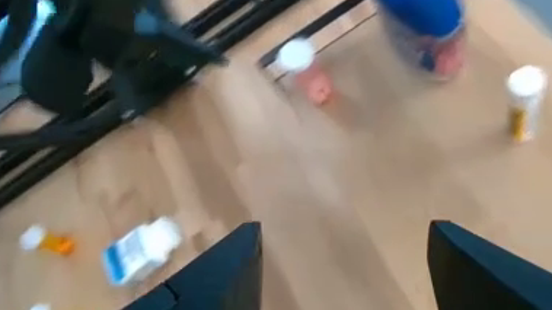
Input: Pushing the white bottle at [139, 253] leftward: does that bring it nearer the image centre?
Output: no
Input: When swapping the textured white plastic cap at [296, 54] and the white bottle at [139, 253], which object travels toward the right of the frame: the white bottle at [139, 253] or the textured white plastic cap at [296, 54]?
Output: the white bottle
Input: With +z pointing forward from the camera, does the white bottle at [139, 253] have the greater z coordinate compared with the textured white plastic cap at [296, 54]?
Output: yes
